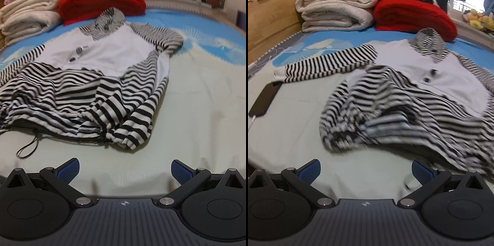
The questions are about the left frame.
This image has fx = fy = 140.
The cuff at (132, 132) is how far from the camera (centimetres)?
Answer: Around 22cm.
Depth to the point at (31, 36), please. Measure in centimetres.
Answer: Around 75cm.
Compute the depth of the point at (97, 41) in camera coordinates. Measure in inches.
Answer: Around 18in.
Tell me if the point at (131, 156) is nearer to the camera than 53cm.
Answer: Yes.
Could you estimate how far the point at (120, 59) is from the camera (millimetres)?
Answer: Around 375mm.
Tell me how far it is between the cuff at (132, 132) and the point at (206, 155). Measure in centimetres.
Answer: Around 13cm.
